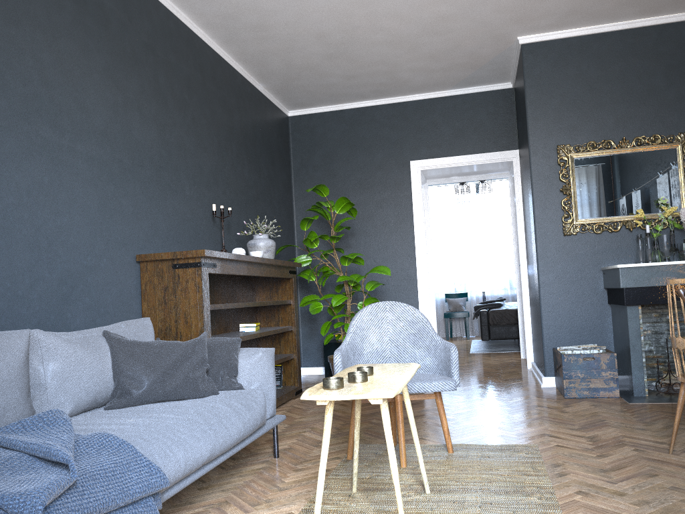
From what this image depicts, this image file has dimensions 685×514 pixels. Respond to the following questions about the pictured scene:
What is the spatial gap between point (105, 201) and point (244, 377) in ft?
4.19

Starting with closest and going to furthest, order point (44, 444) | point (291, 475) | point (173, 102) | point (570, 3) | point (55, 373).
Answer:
point (44, 444) → point (55, 373) → point (291, 475) → point (173, 102) → point (570, 3)

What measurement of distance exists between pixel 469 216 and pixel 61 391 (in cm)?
915

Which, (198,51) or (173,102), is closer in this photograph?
(173,102)

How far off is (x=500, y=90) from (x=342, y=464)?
4677 millimetres

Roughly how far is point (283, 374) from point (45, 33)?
129 inches

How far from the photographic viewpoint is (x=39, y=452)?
1.64 meters

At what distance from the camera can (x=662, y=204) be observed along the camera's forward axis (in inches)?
190

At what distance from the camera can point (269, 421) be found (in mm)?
3095

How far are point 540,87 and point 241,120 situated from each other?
265cm

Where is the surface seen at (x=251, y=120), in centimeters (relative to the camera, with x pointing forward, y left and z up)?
(566, 87, 139)

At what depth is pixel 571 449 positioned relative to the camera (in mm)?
3057

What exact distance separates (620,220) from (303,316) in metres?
3.40

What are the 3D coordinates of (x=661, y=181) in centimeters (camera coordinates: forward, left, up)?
(483, -260, 70)

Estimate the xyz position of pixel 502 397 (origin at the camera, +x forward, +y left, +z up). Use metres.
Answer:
(4.62, -1.24, -1.02)

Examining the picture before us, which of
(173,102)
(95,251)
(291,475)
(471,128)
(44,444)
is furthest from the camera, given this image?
(471,128)

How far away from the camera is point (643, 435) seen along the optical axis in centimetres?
325

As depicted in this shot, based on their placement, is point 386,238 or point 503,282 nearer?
point 386,238

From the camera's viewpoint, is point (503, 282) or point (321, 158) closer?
point (321, 158)

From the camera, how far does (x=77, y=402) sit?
2.42m

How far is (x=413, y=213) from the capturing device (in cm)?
645

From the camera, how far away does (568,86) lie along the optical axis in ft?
16.6

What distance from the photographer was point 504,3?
4.50 metres
